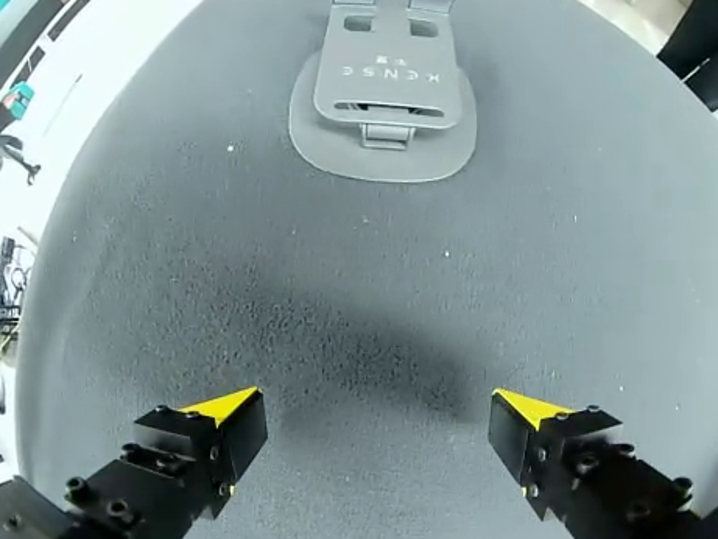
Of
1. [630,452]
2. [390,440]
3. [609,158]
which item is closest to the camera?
[630,452]

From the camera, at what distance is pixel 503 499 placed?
4.18 inches

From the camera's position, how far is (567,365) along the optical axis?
0.380 ft

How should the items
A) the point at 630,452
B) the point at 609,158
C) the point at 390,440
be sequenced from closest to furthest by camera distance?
1. the point at 630,452
2. the point at 390,440
3. the point at 609,158

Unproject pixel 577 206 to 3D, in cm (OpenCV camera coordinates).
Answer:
(10.1, -3.0, 12.7)

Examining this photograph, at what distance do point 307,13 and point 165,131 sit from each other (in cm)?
10.2

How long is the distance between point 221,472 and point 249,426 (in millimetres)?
22

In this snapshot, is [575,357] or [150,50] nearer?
[575,357]

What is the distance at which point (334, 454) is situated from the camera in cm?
11.0

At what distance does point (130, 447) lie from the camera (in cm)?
5.7

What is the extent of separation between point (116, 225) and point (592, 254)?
0.730 feet

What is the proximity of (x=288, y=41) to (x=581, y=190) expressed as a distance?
166mm

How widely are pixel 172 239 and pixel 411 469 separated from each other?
0.135 meters

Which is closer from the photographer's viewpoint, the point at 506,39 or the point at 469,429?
the point at 469,429

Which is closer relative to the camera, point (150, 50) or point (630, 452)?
point (630, 452)

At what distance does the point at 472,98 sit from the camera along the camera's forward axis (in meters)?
0.135

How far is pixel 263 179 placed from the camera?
0.127 meters

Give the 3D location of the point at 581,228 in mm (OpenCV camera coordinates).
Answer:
(102, -20, 125)

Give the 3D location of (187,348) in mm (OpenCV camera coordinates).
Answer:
(-69, 31, 116)

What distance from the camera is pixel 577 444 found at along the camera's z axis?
55 millimetres

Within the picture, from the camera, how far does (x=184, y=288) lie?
0.393ft

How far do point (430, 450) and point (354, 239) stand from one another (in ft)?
0.286

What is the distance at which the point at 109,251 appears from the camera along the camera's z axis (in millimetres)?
122
